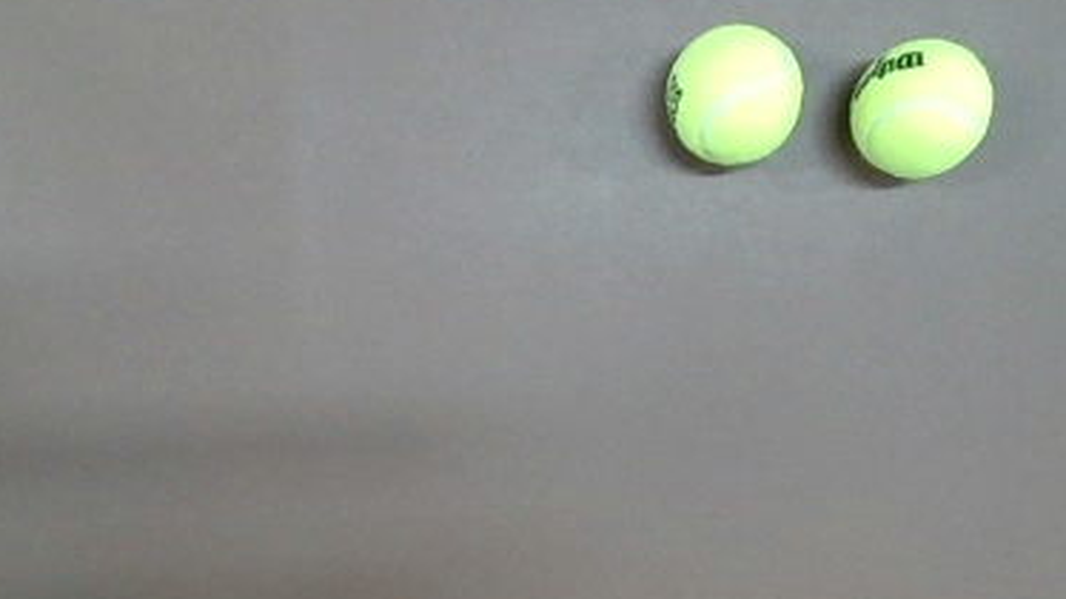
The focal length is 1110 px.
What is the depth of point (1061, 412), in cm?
61.8
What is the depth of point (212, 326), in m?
0.616
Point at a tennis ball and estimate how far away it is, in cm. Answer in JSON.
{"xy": [733, 81], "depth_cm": 53.0}
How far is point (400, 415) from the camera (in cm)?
62.4
